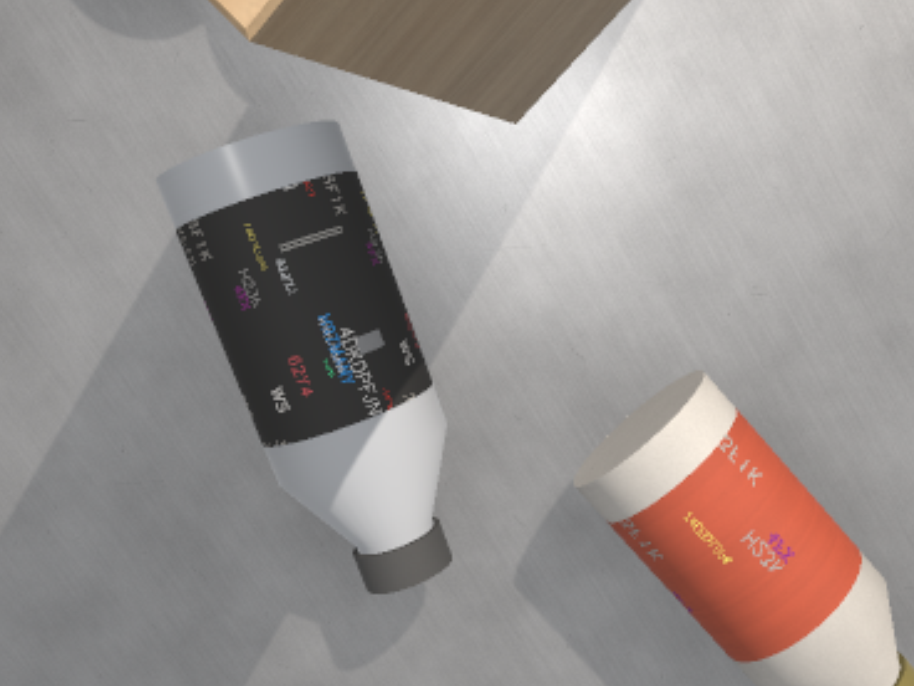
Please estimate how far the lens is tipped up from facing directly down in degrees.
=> 15
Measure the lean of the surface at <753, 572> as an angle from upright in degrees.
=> 86
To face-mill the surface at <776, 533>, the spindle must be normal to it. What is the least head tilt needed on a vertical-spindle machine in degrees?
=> 32
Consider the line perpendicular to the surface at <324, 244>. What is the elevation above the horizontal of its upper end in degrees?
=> 47
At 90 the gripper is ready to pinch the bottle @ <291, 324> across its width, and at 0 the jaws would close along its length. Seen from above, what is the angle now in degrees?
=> 70
